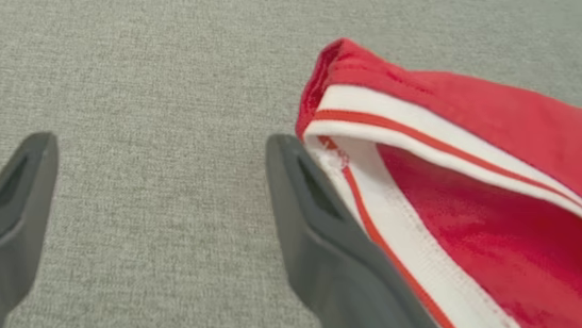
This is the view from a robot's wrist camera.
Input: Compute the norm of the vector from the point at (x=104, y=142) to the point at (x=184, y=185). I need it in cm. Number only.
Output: 3.7
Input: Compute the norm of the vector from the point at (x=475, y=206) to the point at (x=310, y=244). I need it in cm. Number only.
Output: 11.2
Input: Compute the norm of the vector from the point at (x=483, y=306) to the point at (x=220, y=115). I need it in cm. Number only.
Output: 11.6
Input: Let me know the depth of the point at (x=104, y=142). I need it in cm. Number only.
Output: 19.6
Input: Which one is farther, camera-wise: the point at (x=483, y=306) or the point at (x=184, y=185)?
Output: point at (x=184, y=185)
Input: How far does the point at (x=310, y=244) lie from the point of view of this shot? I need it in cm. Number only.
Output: 8.5
